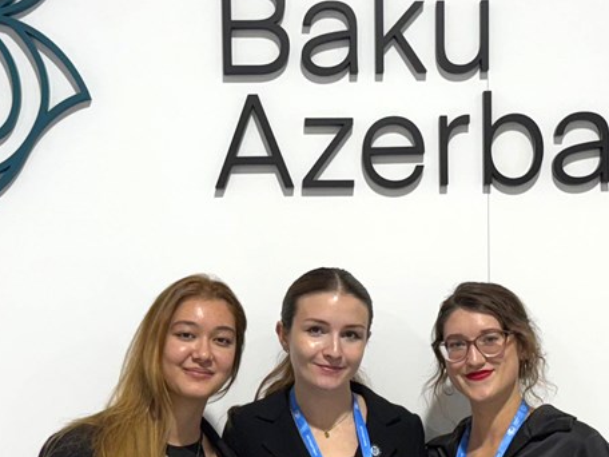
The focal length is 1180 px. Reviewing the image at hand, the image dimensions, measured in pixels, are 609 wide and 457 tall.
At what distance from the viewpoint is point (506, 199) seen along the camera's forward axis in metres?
3.04

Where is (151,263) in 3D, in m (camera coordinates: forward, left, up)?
(3.01, 0.39, -0.09)

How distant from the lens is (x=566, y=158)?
3033mm

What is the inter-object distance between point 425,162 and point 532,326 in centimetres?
55

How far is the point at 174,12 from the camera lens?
3023 mm

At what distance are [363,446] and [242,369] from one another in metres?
0.51

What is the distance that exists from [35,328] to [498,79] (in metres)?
1.35

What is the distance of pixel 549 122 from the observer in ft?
10.0

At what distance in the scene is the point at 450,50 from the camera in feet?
10.0

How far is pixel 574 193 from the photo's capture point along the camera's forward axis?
3.05m

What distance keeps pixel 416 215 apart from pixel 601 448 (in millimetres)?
782

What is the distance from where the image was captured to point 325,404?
8.73ft

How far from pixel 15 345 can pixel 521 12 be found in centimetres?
155

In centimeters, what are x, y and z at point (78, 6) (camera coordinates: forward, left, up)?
(302, 58, 57)

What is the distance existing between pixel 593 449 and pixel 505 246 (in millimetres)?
664

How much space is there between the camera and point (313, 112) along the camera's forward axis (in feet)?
9.96

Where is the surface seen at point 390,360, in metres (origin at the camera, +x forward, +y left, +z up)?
(3.03, -0.22, -0.34)

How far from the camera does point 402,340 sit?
9.93ft
